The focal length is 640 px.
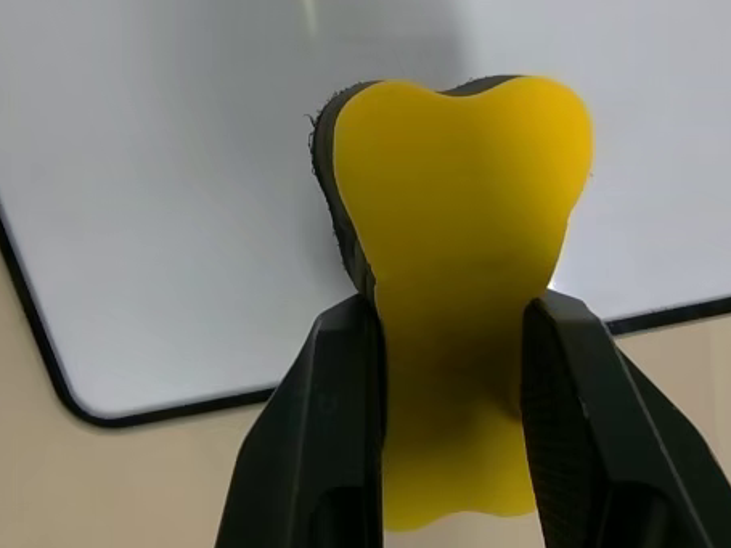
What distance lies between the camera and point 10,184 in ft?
0.51

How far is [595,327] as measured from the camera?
0.08m

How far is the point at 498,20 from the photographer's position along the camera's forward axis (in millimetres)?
138

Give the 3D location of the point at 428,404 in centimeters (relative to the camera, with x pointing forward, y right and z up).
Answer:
(9.1, 0.9, -1.9)

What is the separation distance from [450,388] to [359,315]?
0.057 feet

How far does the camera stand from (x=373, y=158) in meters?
0.08

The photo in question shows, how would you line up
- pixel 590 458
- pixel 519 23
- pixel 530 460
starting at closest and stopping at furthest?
pixel 590 458 → pixel 530 460 → pixel 519 23

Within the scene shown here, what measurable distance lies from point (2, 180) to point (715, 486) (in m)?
0.16

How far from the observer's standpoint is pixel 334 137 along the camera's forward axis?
0.274 ft

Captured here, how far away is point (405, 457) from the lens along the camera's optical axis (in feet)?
0.31

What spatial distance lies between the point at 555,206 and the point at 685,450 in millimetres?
37

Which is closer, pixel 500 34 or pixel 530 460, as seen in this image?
pixel 530 460

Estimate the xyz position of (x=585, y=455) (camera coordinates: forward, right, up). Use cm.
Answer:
(6.6, 2.3, -1.9)

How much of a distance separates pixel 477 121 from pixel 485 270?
0.02 meters

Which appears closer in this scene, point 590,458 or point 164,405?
point 590,458

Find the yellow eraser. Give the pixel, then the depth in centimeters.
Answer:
[455, 192], 8.4 centimeters

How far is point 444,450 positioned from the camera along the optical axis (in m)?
0.10

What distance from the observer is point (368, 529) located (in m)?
0.07
